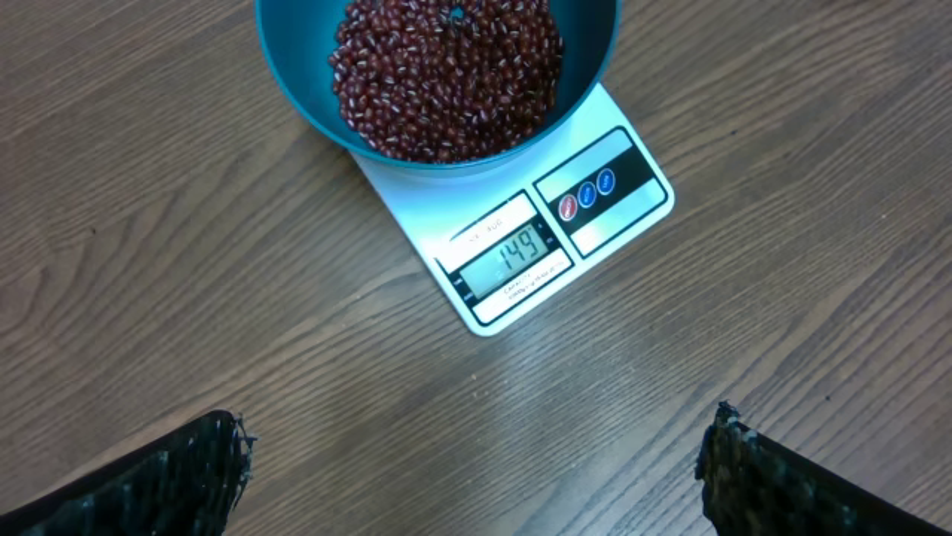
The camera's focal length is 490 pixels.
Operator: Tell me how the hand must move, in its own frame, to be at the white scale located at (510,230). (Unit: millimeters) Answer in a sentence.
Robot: It's 20 mm to the right, 34 mm down and 200 mm forward in the gripper's frame.
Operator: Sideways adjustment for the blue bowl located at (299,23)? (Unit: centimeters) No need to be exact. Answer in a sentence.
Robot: The left-right offset of the blue bowl located at (299,23) with respect to the end effector is 9 cm to the left.
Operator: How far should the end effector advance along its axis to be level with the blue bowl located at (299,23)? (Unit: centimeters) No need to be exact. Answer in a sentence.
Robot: Counting only the direction the gripper points, the blue bowl located at (299,23) is ahead of the jaw tips by 21 cm.
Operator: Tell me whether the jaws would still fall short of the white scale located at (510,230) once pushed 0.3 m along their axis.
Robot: no
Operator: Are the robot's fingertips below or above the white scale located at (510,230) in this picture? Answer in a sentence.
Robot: The robot's fingertips appear below the white scale located at (510,230) in the picture.
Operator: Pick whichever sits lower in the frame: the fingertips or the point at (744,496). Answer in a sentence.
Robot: In the frame, the point at (744,496) appears lower than the fingertips.
